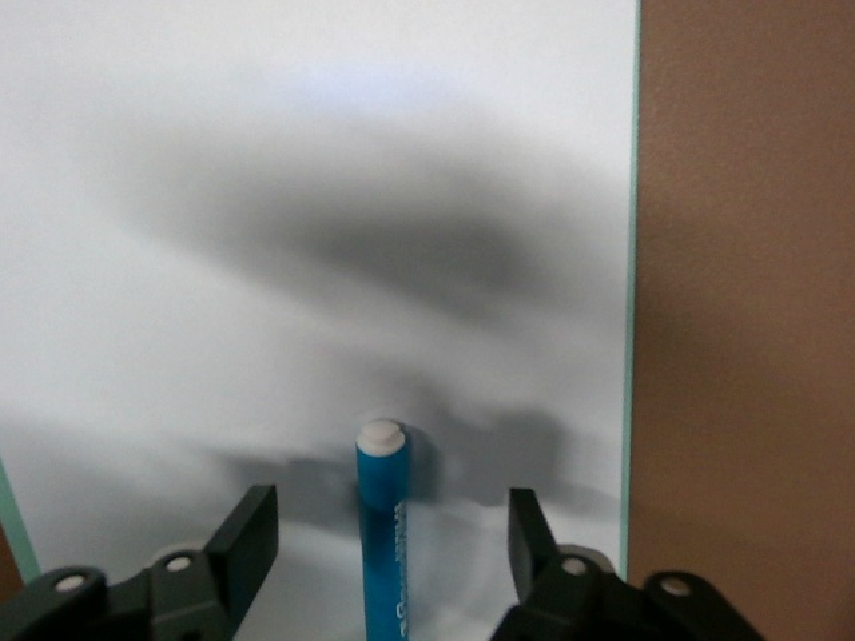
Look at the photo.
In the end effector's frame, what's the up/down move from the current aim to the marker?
0.008 meters down.

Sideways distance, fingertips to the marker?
0.005 meters left.

